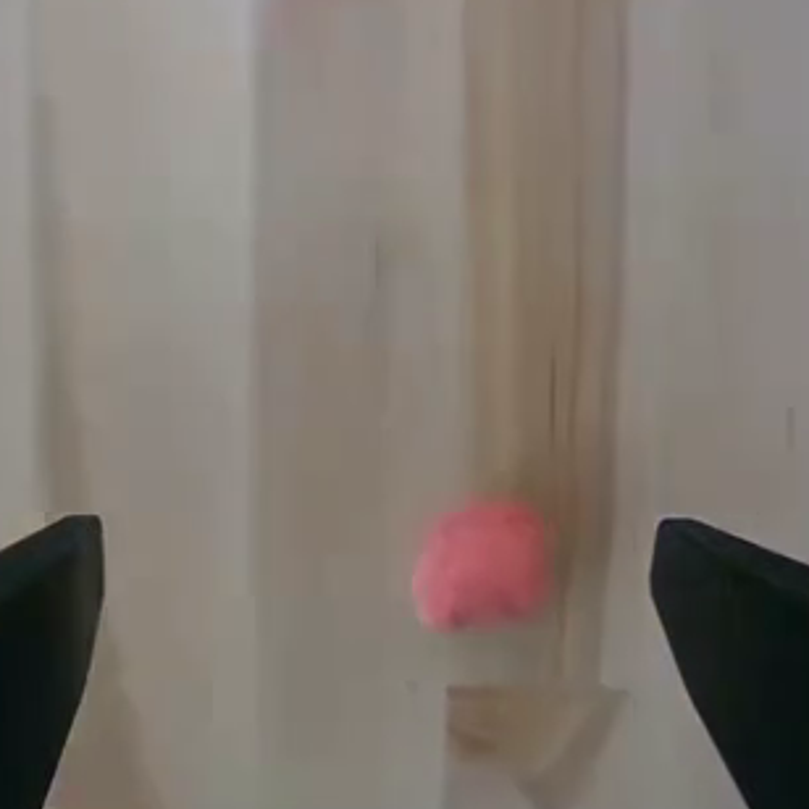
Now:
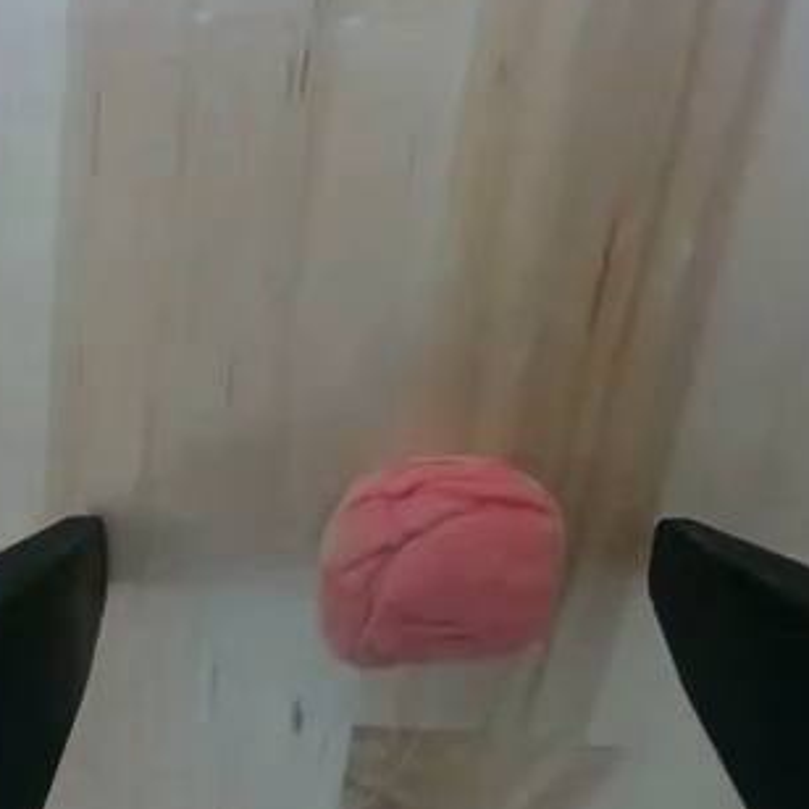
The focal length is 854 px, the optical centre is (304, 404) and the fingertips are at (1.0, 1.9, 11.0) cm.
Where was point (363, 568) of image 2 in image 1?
[437, 575]
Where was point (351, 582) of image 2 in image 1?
[432, 581]
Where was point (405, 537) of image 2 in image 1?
[460, 549]
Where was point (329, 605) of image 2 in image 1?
[421, 605]
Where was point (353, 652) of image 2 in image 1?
[439, 634]
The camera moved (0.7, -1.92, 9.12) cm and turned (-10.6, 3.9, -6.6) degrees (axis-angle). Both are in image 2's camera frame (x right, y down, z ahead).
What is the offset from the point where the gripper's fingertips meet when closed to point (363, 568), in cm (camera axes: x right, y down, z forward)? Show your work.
Same point in image 1: (437, 575)
Lens distortion: small
Without the rotation = (437, 575) rotated by (10.6, -3.9, 6.6) degrees = (365, 425)
Shift in y = 425 - 568 = -143 px
Pixels from centre = 425 - 404 = 21 px
Depth = (focal length · move down - pixels from centre · move ahead) / shift = (854 · (-1.92) - 21 · 9.12) / (-143) = (-1639.68 - 191.52) / (-143) = -1831.2 / (-143) = 12.8 cm
Right of the camera = (x - centre x) · depth / focal length = (363 - 304) · 12.8 / 854 = 0.9 cm
Down from the camera = (y - centre y) · depth / focal length = (568 - 404) · 12.8 / 854 = 2.5 cm
From the fingertips = (right, down, depth) - fingertips = (0.9, 2.5, 12.8) - (1.0, 1.9, 11.0) = (-0.1, 0.6, 1.8) cm
Between the fingers? no
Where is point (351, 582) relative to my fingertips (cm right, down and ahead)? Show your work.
Same point in image 1: (432, 581)
Lens distortion: small
Without the rotation = (432, 581) rotated by (10.6, -3.9, 6.6) degrees = (359, 430)
Shift in y = 430 - 582 = -152 px
Pixels from centre = 430 - 404 = 26 px
Depth = (focal length · move down - pixels from centre · move ahead) / shift = (854 · (-1.92) - 26 · 9.12) / (-152) = (-1639.68 - 237.12) / (-152) = -1876.8 / (-152) = 12.3 cm
Right of the camera = (x - centre x) · depth / focal length = (351 - 304) · 12.3 / 854 = 0.7 cm
Down from the camera = (y - centre y) · depth / focal length = (582 - 404) · 12.3 / 854 = 2.6 cm
From the fingertips = (right, down, depth) - fingertips = (0.7, 2.6, 12.3) - (1.0, 1.9, 11.0) = (-0.3, 0.7, 1.3) cm
Between the fingers? maybe
